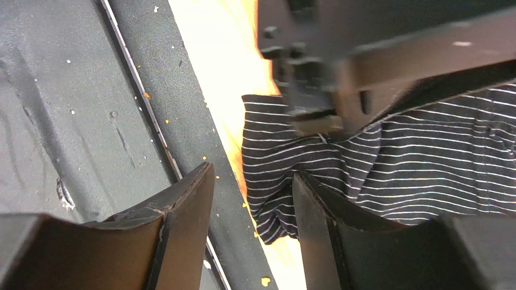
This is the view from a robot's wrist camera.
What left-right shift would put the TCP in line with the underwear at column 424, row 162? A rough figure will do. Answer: With respect to the gripper tips, the lateral displacement of the underwear at column 424, row 162 is 10 centimeters to the right.
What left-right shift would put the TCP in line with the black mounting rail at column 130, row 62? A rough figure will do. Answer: With respect to the gripper tips, the lateral displacement of the black mounting rail at column 130, row 62 is 8 centimeters to the left.
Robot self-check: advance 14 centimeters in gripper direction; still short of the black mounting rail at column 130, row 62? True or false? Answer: false
